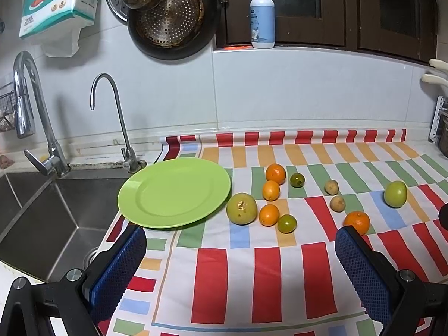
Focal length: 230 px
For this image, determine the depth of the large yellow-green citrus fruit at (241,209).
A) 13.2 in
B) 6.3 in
A
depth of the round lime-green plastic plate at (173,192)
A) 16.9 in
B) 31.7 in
A
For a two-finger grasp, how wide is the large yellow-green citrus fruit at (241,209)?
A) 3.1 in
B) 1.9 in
B
